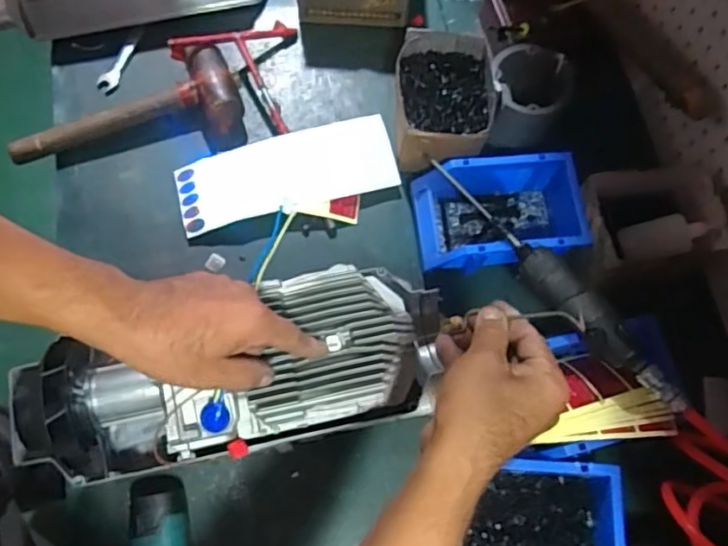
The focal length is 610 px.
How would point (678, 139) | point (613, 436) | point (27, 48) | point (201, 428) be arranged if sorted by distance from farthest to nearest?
point (27, 48) > point (678, 139) > point (613, 436) > point (201, 428)

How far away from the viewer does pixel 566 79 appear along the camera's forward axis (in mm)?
745

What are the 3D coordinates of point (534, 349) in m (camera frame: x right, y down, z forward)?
(0.120, 0.054, 0.433)

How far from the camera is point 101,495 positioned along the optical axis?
0.625 metres

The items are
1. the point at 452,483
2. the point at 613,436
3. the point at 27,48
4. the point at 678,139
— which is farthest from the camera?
the point at 27,48

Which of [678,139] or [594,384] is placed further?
[678,139]

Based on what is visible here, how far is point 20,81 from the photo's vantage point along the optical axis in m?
1.645

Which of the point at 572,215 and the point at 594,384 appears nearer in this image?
the point at 594,384

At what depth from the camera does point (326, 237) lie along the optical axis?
0.732 m

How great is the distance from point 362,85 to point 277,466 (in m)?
0.487

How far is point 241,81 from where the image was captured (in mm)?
798

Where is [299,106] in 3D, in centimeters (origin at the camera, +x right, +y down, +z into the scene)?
(-8.3, -21.3, 78.4)

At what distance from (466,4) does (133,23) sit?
0.451m

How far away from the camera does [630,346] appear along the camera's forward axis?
59.7 centimetres

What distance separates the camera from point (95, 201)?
0.722m

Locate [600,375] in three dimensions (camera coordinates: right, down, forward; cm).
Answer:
(25.4, 11.0, 65.8)

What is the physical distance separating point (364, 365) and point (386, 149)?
1.085 ft

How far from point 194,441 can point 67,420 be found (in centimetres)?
10.4

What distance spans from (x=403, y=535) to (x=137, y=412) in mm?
284

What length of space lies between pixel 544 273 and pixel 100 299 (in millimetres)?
421

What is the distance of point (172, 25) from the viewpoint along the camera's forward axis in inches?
32.15

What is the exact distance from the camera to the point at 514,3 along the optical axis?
846 millimetres

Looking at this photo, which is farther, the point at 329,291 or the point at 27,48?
the point at 27,48
